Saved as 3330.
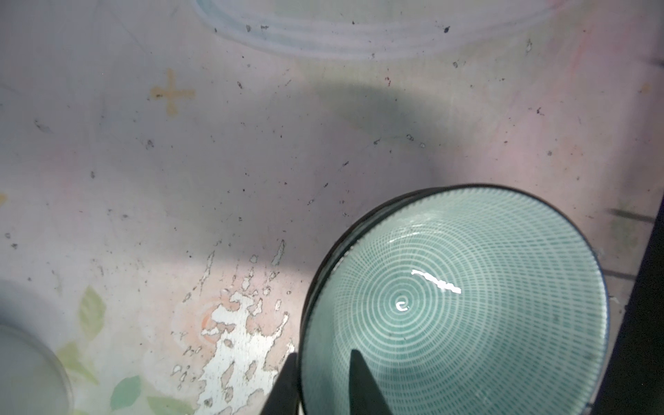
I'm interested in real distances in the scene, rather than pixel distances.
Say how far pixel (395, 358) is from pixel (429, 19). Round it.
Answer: 7 in
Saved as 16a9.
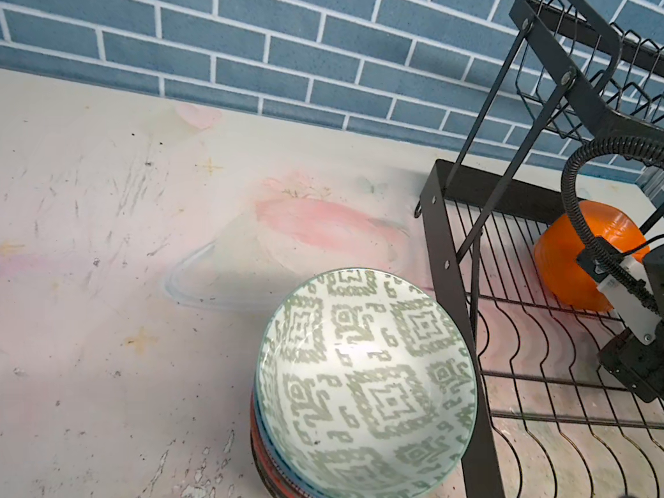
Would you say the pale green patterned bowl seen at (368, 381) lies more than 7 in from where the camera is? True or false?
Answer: true
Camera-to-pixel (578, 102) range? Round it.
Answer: 11 in
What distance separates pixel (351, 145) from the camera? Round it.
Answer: 24 in
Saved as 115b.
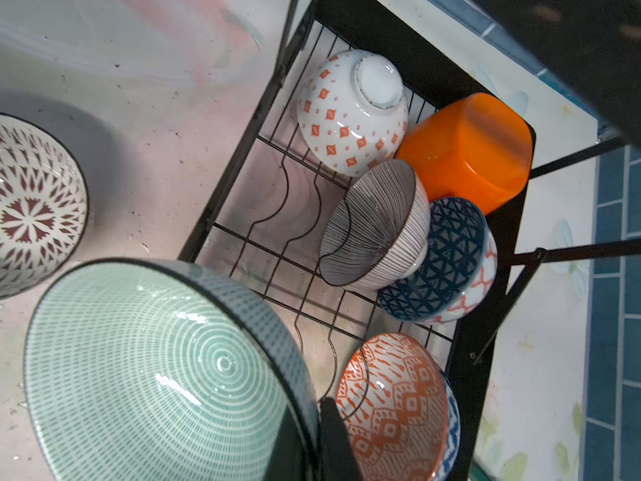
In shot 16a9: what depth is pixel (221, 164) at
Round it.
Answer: 21 in
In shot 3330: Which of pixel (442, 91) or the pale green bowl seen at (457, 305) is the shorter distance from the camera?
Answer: the pale green bowl seen at (457, 305)
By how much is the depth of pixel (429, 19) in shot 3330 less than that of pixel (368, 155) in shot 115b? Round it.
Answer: 5 in
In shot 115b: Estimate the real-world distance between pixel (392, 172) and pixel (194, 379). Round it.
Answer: 8 in
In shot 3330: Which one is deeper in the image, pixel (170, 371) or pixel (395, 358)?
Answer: pixel (170, 371)
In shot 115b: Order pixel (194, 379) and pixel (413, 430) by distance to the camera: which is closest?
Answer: pixel (194, 379)
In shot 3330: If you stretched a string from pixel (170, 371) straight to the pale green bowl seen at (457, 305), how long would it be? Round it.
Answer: 7 in
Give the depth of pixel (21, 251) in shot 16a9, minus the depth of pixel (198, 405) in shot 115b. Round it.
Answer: 11 in
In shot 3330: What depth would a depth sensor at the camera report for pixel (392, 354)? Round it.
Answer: 5 in
